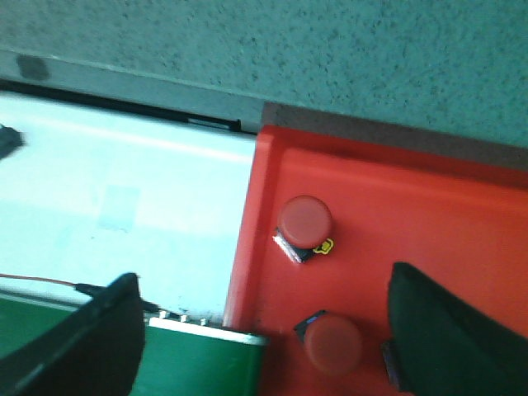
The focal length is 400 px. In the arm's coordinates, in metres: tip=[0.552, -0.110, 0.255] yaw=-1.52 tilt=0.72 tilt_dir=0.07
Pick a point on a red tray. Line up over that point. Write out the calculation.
Red tray: pixel (448, 216)
Where the gripper would land: (274, 327)
Error right in the picture ≈ 0.156 m
Error up in the picture ≈ 0.087 m
Picture right, in the arm's axes = (cos(yaw), sin(yaw)) = (cos(-1.52), sin(-1.52)) = (0.051, -0.999)
Picture up, in the arm's axes = (-sin(yaw), cos(yaw)) = (0.999, 0.051)
Move = error right * picture right + error up * picture up = 0.156 * (0.051, -0.999) + 0.087 * (0.999, 0.051) = (0.095, -0.151) m
New position = tip + move = (0.552, -0.110) + (0.095, -0.151) = (0.647, -0.261) m
Length of the move = sqrt(0.095^2 + (-0.151)^2) = 0.178 m
Lined up before the move (within 0.02 m)? 0.178 >= 0.02, so no
